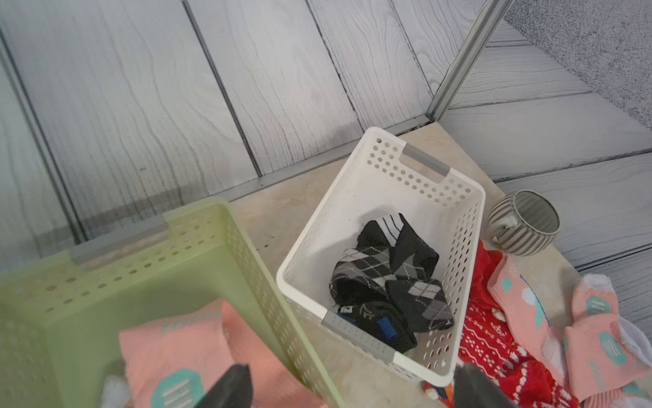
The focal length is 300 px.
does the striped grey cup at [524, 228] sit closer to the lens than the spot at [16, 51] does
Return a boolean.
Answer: false
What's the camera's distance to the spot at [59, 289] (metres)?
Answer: 0.30
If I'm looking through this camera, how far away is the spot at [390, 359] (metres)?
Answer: 0.30
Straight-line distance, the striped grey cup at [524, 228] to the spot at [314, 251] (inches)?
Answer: 13
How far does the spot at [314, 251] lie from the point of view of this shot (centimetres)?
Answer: 42
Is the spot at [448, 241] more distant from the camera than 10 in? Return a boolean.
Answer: true
